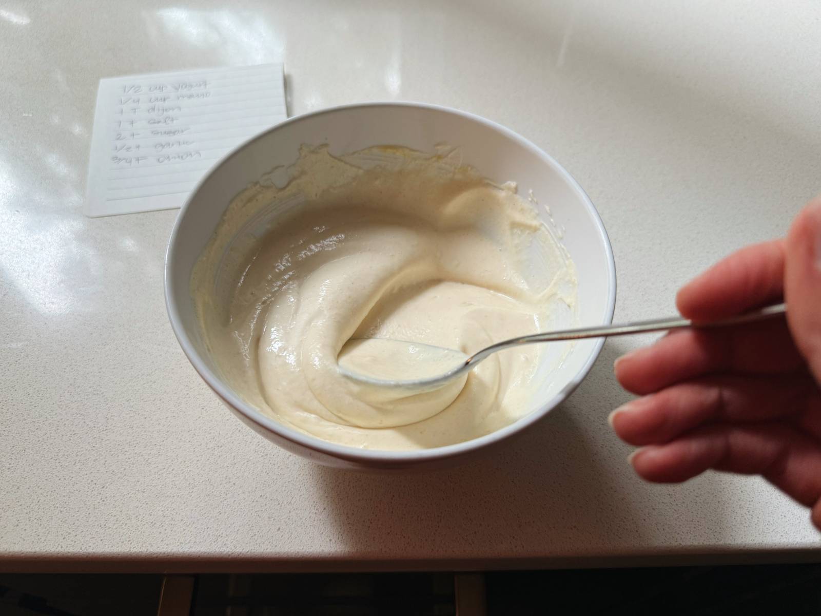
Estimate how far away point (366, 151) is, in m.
0.26
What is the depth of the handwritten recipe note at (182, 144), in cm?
34.5
